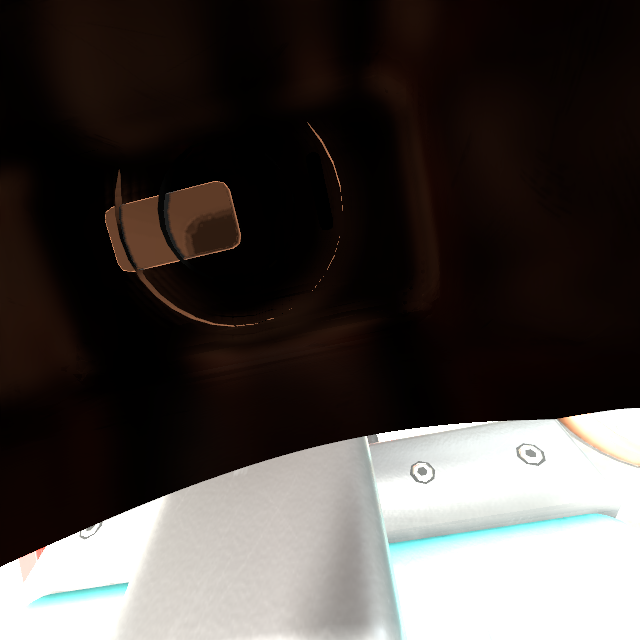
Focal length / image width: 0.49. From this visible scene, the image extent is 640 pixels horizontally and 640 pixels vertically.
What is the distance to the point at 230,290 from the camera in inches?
2.42

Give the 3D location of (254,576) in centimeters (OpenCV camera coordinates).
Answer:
(-0.7, 2.8, 3.6)

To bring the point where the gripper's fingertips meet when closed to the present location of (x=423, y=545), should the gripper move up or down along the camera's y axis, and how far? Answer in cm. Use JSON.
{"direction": "down", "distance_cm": 3.1}

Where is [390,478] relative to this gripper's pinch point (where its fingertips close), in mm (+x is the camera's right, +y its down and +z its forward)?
(17, 26, -94)

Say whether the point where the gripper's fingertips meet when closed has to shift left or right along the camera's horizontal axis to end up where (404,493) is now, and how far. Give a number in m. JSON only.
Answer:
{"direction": "right", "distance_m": 0.019}

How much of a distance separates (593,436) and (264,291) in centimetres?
75.9

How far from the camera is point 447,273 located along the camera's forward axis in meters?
0.050

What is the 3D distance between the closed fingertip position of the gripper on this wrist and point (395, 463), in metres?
0.097

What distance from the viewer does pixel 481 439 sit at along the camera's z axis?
0.067m

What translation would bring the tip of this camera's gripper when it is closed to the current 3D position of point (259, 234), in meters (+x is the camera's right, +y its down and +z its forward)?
(-0.008, -0.022, -0.100)

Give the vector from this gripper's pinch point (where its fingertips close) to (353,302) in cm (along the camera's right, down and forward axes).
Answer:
(0.9, -0.9, -10.0)

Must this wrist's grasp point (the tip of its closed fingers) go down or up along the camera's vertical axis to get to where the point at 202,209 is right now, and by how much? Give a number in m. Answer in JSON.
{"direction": "up", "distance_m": 0.026}

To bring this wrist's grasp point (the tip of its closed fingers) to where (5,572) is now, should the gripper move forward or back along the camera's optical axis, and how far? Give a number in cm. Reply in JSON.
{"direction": "forward", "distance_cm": 13.7}

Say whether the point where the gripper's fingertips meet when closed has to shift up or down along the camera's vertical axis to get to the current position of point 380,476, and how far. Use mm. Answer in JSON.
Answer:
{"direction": "down", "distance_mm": 25}

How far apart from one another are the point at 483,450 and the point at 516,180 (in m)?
0.055

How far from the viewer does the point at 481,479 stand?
61 millimetres

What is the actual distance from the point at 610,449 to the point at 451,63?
794mm

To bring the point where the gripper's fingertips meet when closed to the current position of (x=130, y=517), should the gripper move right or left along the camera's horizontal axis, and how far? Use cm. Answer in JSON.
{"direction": "left", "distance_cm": 3.8}

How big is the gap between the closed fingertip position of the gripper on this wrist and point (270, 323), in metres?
0.099

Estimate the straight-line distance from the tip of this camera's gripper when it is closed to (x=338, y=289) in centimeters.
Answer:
10.0
